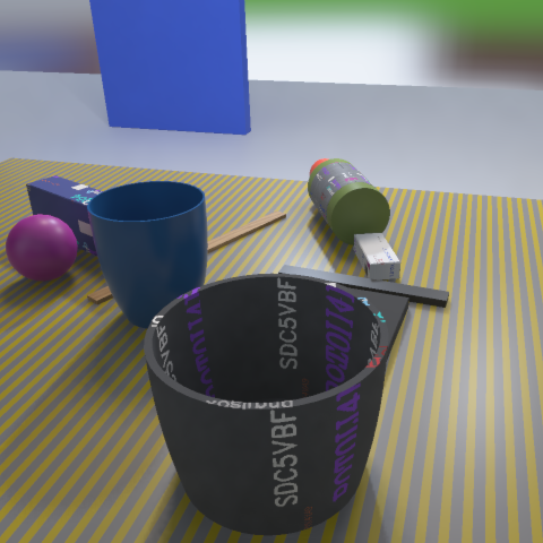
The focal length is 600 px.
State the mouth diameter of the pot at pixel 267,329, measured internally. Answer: 3.9 in
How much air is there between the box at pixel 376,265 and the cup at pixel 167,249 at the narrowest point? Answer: 4.9 in
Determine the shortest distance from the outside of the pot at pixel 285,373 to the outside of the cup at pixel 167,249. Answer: 3.0 in
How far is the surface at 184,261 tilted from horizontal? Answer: 86°
